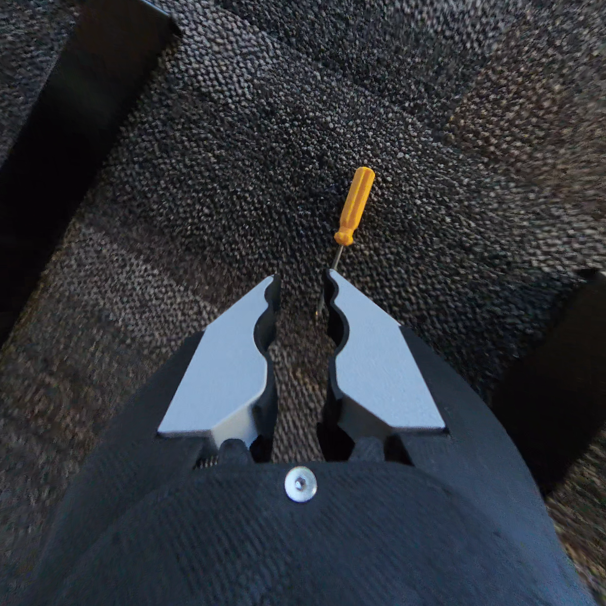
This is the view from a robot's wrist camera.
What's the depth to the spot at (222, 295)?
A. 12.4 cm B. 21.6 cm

B. 21.6 cm

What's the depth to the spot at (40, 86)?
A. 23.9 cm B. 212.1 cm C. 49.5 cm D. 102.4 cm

A. 23.9 cm

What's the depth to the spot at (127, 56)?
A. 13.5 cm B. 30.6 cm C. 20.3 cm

C. 20.3 cm

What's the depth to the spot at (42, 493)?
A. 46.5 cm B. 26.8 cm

B. 26.8 cm

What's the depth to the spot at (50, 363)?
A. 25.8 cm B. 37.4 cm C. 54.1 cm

A. 25.8 cm

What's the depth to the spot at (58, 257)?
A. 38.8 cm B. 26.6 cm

B. 26.6 cm

